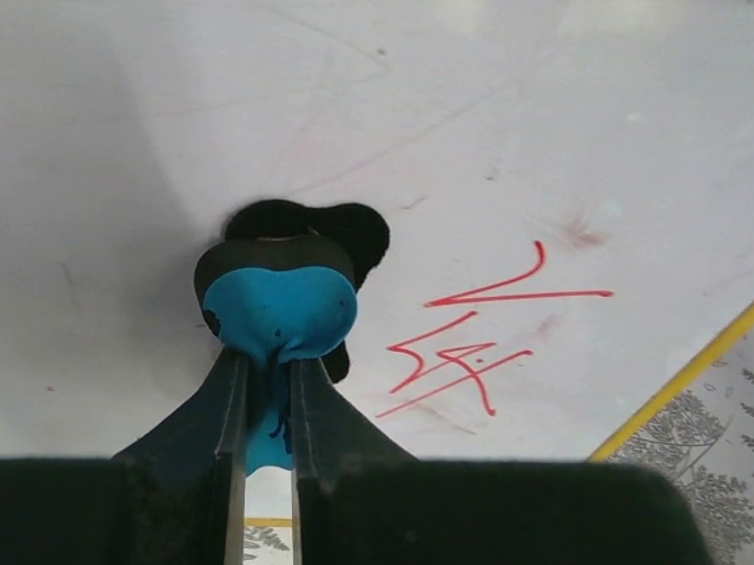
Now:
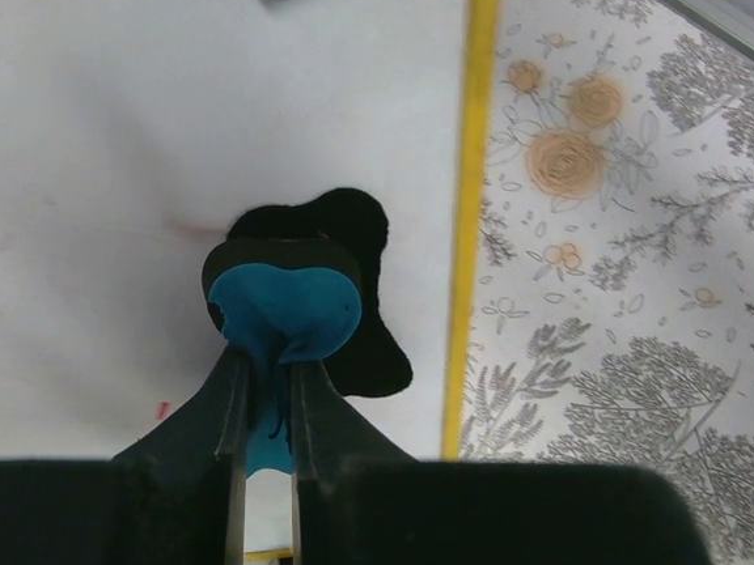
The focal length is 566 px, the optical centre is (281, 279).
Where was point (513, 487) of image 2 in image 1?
on the gripper
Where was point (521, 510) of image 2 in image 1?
on the gripper
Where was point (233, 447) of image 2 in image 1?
on the gripper
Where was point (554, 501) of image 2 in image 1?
on the gripper
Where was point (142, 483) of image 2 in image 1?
on the gripper
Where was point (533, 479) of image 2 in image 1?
on the gripper
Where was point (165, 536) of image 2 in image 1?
on the gripper
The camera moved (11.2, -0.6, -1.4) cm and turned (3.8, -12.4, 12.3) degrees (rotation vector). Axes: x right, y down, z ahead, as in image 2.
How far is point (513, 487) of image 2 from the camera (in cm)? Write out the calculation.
Match in image 1: it moves with the camera, so can't triangulate
Depth by eye ≈ 3.3 cm
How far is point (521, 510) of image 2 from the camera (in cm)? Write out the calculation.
Match in image 1: it moves with the camera, so can't triangulate
Depth by eye ≈ 3.2 cm
